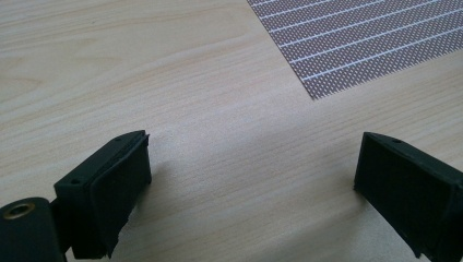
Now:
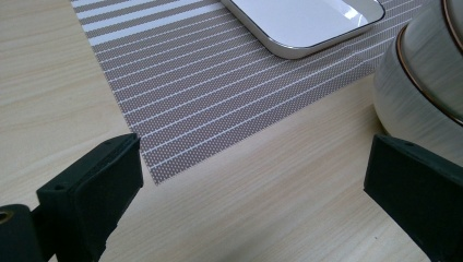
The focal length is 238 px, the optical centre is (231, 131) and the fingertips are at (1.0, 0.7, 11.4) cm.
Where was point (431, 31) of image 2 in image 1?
out of view
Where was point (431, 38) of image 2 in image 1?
out of view
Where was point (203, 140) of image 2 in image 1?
[362, 57]
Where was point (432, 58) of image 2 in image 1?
out of view
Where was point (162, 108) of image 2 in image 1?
[307, 16]
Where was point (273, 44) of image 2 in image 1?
out of view
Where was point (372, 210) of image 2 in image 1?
out of view
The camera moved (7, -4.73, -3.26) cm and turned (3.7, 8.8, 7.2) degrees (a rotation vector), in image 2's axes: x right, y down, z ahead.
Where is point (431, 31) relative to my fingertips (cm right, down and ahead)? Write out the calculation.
Same point in image 1: out of view, so can't triangulate
Depth by eye ≈ 12.4 cm
Right of the camera = (x − centre x) × depth / focal length = (431 − 231) × 12.4 / 238 = 10.4 cm
Down from the camera = (y − centre y) × depth / focal length = (31 − 131) × 12.4 / 238 = -5.2 cm
From the fingertips = (right, down, depth) − fingertips = (10.4, -5.2, 12.4) − (1.0, 0.7, 11.4) = (9.4, -5.9, 1.0) cm
Between the fingers? no
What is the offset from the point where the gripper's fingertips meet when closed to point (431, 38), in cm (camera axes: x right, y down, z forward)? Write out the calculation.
Same point in image 1: out of view, so can't triangulate
Depth by eye ≈ 12.3 cm
Right of the camera ≈ 10.5 cm
Down from the camera ≈ -4.8 cm
From the fingertips = (right, down, depth) − fingertips = (10.5, -4.8, 12.3) − (1.0, 0.7, 11.4) = (9.5, -5.5, 0.9) cm
Between the fingers? no
